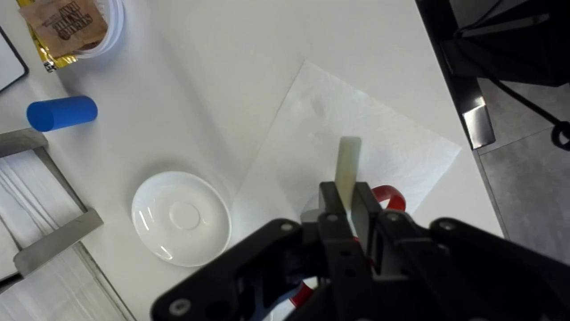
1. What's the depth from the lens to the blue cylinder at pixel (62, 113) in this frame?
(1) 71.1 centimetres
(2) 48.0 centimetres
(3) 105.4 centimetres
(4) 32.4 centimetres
4
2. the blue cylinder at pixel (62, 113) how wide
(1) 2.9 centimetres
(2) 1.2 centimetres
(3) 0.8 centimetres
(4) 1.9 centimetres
1
